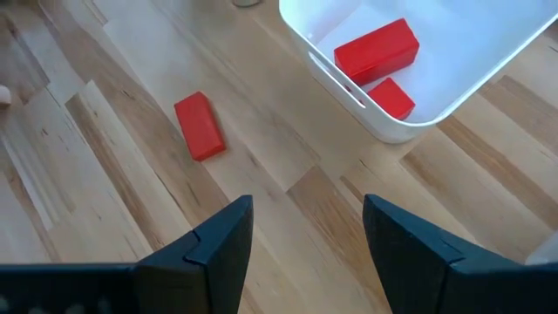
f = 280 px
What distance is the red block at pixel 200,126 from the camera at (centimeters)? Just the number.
27.0
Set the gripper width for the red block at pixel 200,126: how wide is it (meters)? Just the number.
0.035
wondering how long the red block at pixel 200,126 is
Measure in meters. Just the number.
0.064
